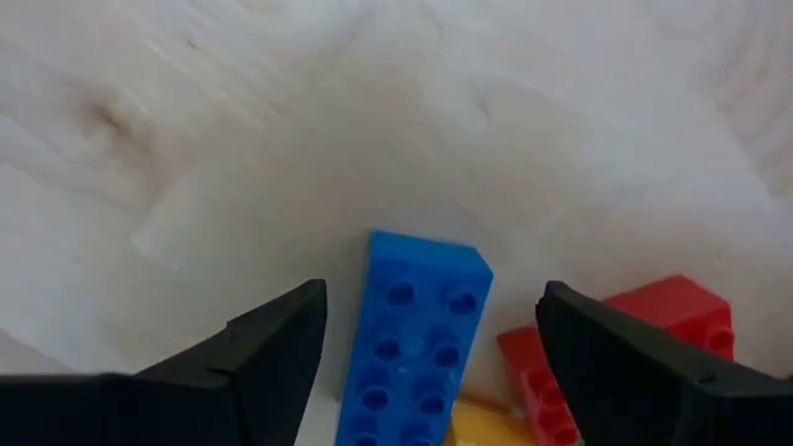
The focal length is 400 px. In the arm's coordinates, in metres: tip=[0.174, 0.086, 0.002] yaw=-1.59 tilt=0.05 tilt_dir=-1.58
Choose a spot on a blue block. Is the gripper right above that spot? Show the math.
Blue block: at (421, 335)
Going straight down, the gripper lands at: (435, 294)
Offset right in the picture ~ -0.004 m
Offset up in the picture ~ -0.009 m
Picture right, in the arm's axes = (cos(yaw), sin(yaw)) = (cos(-1.59), sin(-1.59)) = (-0.019, -1.000)
Picture up, in the arm's axes = (-sin(yaw), cos(yaw)) = (1.000, -0.019)
Move = offset right * picture right + offset up * picture up = -0.004 * (-0.019, -1.000) + (-0.009) * (1.000, -0.019) = (-0.009, 0.004) m
Target = tip + move = (0.174, 0.086) + (-0.009, 0.004) = (0.165, 0.090) m
Length of the move = sqrt((-0.009)**2 + 0.004**2) = 0.010 m
Lined up (within 0.02 m)? 0.010 < 0.02, so yes
